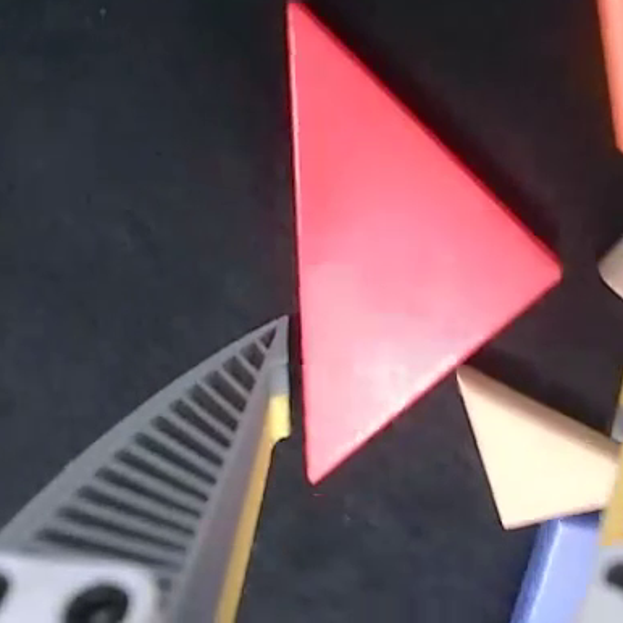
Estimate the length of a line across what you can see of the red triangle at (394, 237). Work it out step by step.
Actual size ≈ 4.2 cm
Opposite edges: (298, 242), (529, 232)
Size in pixels = √((529 − 298)² + (242 − 232)²) = 231 px
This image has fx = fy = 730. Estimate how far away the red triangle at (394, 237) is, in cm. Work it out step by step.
Depth = focal length × actual size ÷ size in pixels = 730 × 4.2 ÷ 231 = 13.3 cm
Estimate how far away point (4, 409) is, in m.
0.159
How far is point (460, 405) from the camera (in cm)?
14.4
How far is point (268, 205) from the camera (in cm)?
13.7
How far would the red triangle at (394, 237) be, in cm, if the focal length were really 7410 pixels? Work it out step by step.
Depth = focal length × actual size ÷ size in pixels = 7410 × 4.2 ÷ 231 = 134.7 cm
